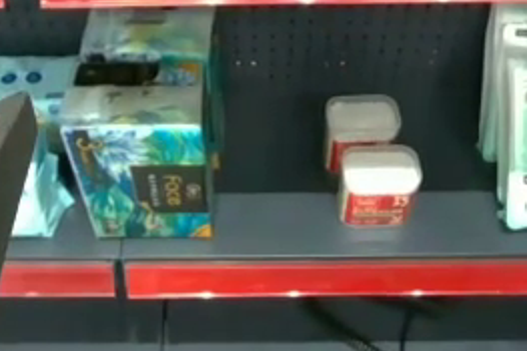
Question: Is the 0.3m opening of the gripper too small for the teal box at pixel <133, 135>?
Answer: no

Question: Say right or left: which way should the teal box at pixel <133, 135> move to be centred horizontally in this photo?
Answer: right

